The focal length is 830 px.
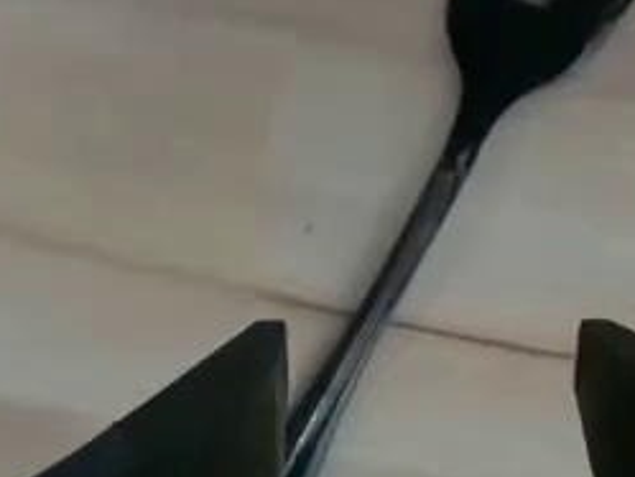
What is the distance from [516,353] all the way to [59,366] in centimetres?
10.6

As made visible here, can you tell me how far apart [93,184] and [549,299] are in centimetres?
9.2

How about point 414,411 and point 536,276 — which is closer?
point 536,276

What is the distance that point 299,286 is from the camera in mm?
170

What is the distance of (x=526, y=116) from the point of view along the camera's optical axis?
5.39 inches

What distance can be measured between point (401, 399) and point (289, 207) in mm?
54

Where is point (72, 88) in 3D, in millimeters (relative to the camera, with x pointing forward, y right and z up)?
(152, -44, 27)

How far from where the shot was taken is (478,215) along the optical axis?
0.495 ft

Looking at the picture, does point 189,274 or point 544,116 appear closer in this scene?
point 544,116

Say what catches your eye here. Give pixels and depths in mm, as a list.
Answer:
- all-metal fork (506, 24): 124 mm

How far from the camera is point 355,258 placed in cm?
16.3

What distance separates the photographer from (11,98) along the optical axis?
0.156 metres

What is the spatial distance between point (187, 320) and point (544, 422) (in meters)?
0.081

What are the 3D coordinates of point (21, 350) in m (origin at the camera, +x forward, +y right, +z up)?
(0.199, -0.069, -0.026)

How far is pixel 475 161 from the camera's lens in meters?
0.142

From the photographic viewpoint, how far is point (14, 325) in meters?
0.194

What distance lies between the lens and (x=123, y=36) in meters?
0.144
